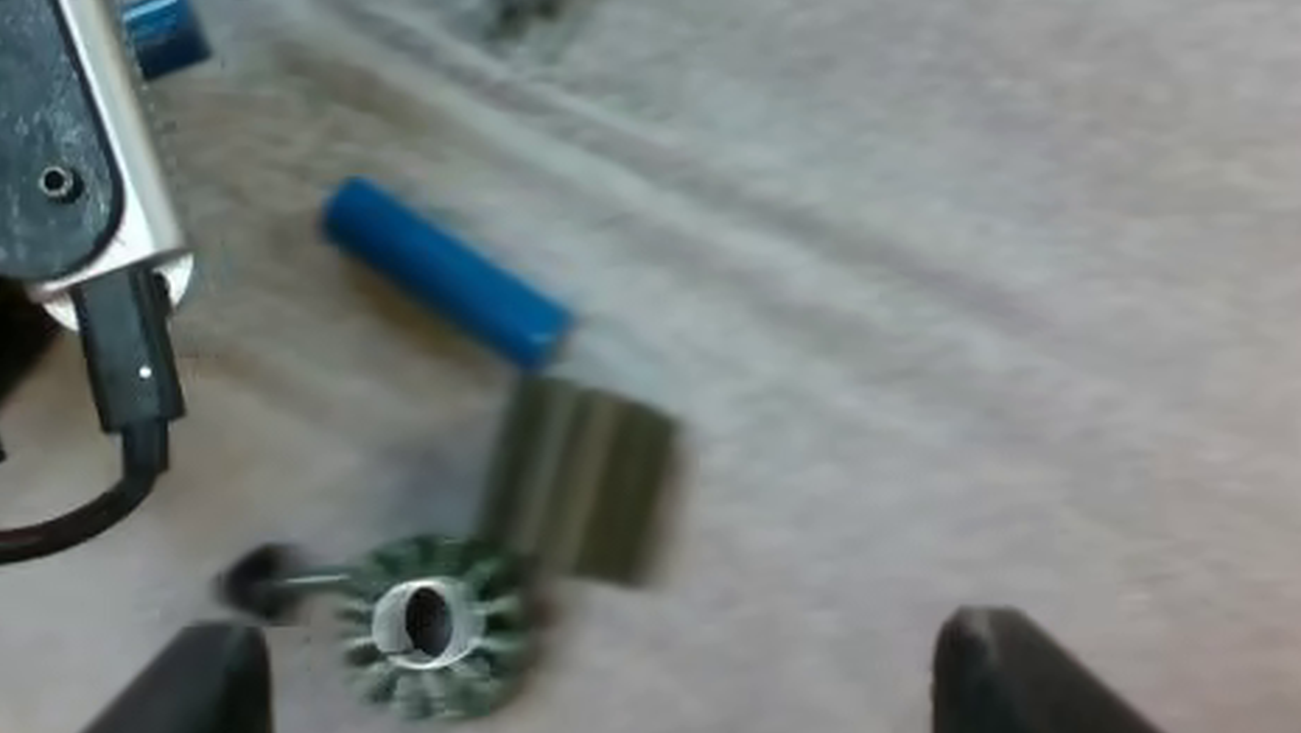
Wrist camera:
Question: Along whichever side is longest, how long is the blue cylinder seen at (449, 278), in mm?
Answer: About 68 mm.

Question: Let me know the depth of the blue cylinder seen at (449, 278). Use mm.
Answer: About 412 mm.

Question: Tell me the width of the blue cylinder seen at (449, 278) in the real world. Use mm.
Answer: About 17 mm.

